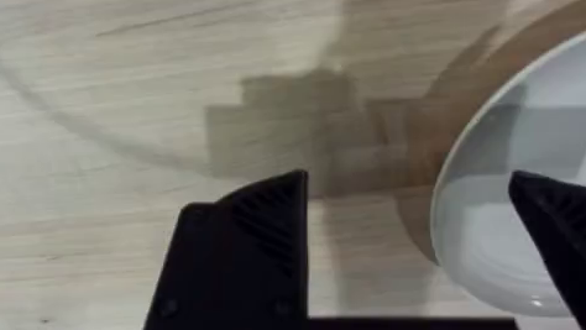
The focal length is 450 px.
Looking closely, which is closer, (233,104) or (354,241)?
(233,104)

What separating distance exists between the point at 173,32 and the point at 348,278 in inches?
6.48

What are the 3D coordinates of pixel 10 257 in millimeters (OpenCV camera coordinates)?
(-153, 50, 251)

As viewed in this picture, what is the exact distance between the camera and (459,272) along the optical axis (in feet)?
0.78

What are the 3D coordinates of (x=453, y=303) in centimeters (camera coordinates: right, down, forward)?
(9.9, 8.6, 27.6)

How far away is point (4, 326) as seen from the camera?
0.923ft

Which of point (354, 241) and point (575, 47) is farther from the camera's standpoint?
point (354, 241)

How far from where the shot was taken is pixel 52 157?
217mm

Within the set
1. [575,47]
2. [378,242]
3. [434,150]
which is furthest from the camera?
[378,242]

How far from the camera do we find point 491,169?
21.9cm

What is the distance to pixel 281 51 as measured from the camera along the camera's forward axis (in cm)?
19.1

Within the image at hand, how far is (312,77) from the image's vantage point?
0.20m

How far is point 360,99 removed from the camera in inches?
7.97

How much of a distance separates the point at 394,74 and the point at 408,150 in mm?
40

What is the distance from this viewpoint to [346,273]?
0.26 metres

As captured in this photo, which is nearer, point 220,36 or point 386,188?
point 220,36

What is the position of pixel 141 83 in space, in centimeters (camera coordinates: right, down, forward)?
(-6.6, -3.6, 19.8)

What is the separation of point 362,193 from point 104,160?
0.13 m

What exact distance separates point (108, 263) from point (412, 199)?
17.0cm

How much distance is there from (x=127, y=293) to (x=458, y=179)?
0.20m

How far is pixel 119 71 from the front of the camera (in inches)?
7.67

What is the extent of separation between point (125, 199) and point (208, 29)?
0.326 feet

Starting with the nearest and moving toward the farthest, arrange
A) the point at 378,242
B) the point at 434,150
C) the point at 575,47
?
1. the point at 575,47
2. the point at 434,150
3. the point at 378,242
